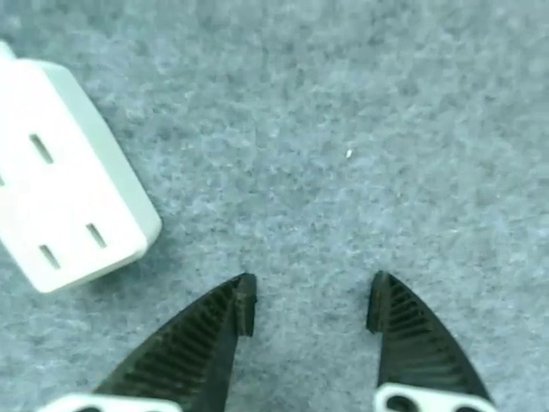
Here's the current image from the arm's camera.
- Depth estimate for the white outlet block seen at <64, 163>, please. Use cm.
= 8.5
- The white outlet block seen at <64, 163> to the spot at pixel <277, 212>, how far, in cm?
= 5.3
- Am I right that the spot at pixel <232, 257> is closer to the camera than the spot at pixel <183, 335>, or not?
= Nope.
